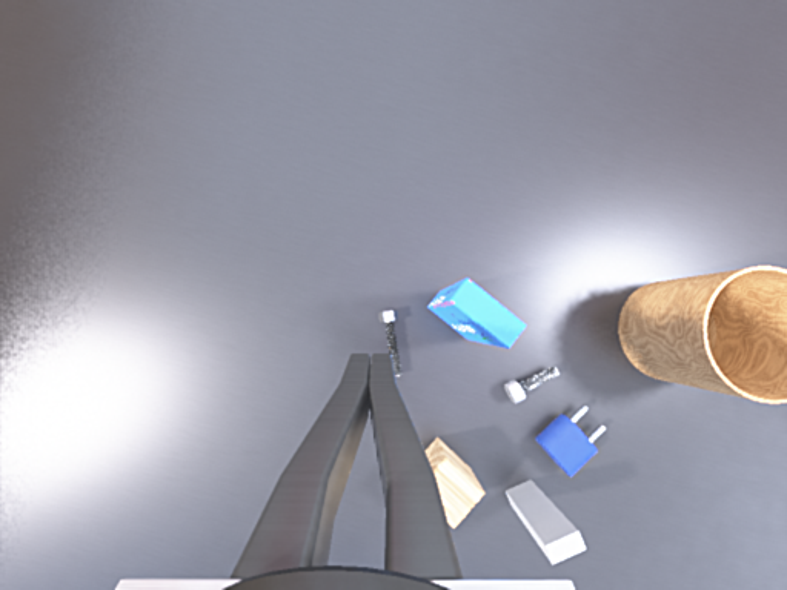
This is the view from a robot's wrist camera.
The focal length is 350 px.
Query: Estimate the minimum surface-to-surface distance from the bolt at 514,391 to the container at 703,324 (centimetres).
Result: roughly 5.9 cm
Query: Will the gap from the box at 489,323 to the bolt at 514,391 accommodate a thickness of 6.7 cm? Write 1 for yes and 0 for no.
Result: 0
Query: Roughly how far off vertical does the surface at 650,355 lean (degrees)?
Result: roughly 1 degree
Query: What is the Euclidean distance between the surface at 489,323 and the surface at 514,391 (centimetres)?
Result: roughly 9.7 cm
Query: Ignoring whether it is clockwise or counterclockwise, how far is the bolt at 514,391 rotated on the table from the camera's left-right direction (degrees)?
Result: roughly 26 degrees
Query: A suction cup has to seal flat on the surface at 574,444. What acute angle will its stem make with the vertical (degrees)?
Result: roughly 0 degrees
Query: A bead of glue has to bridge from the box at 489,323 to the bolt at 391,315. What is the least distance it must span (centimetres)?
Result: roughly 2.4 cm
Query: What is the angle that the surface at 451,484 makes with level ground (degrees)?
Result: roughly 0 degrees
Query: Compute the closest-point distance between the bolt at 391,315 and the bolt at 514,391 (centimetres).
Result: roughly 7.8 cm
